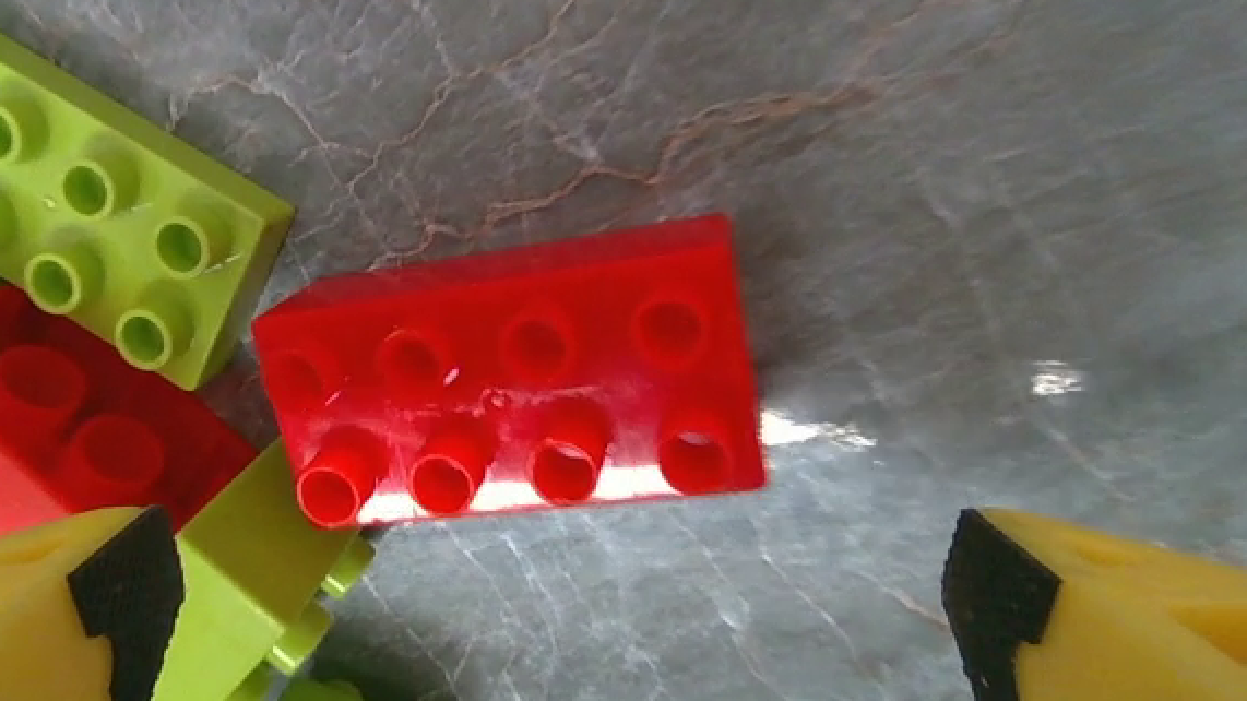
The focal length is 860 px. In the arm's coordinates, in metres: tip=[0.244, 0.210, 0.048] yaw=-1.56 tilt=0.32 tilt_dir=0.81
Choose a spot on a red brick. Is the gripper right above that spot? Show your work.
Red brick: at (529, 376)
Going straight down, the gripper lands at: (586, 483)
Offset right in the picture ~ -0.007 m
Offset up in the picture ~ 0.013 m
Picture right, in the arm's axes = (cos(yaw), sin(yaw)) = (cos(-1.56), sin(-1.56)) = (0.011, -1.000)
Picture up, in the arm's axes = (-sin(yaw), cos(yaw)) = (1.000, 0.011)
Move = offset right * picture right + offset up * picture up = -0.007 * (0.011, -1.000) + 0.013 * (1.000, 0.011) = (0.013, 0.007) m
New position = tip + move = (0.244, 0.210) + (0.013, 0.007) = (0.257, 0.217) m
Length of the move = sqrt(0.013**2 + 0.007**2) = 0.015 m
Lined up (within 0.02 m)? 0.015 < 0.02, so yes
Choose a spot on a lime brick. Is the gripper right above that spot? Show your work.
Lime brick: at (57, 202)
Going straight down, the gripper lands at: (586, 483)
Offset right in the picture ~ -0.082 m
Offset up in the picture ~ 0.030 m
Picture right, in the arm's axes = (cos(yaw), sin(yaw)) = (cos(-1.56), sin(-1.56)) = (0.011, -1.000)
Picture up, in the arm's axes = (-sin(yaw), cos(yaw)) = (1.000, 0.011)
Move = offset right * picture right + offset up * picture up = -0.082 * (0.011, -1.000) + 0.030 * (1.000, 0.011) = (0.029, 0.082) m
New position = tip + move = (0.244, 0.210) + (0.029, 0.082) = (0.273, 0.292) m
Length of the move = sqrt(0.029**2 + 0.082**2) = 0.087 m
Lined up (within 0.02 m)? 0.087 >= 0.02, so no
